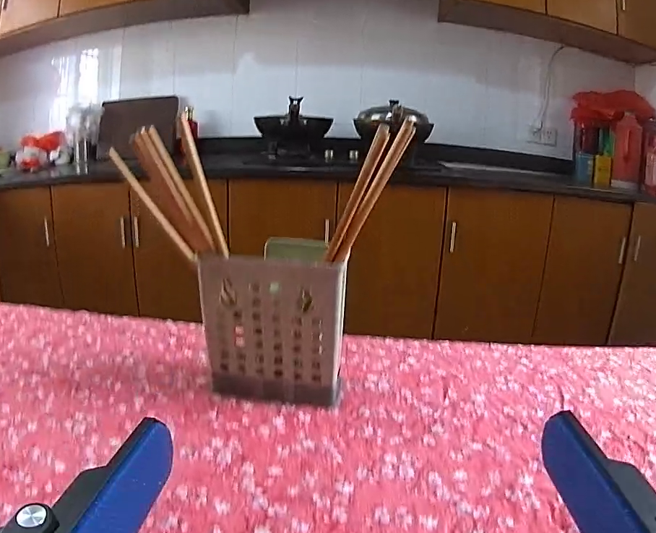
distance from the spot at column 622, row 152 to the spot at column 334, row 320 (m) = 1.84
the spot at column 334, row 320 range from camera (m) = 0.38
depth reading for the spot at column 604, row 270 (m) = 1.53
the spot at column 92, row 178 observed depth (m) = 1.48
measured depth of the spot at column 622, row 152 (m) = 1.60
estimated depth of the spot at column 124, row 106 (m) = 1.89
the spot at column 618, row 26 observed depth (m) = 1.44
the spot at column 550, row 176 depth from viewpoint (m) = 1.83
